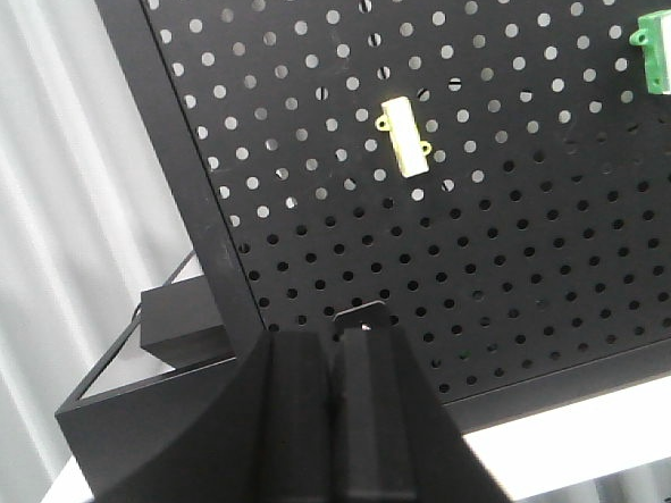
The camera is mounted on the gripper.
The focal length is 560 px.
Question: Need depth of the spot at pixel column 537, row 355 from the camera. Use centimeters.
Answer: Approximately 30.6 centimetres.

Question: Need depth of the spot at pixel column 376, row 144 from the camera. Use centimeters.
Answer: Approximately 27.3 centimetres.

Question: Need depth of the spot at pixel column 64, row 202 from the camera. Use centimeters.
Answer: Approximately 97.6 centimetres.

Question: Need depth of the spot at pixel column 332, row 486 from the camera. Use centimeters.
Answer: Approximately 7.2 centimetres.

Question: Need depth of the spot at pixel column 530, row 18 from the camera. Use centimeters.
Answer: Approximately 25.8 centimetres.

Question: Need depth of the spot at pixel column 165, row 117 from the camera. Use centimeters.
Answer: Approximately 26.5 centimetres.

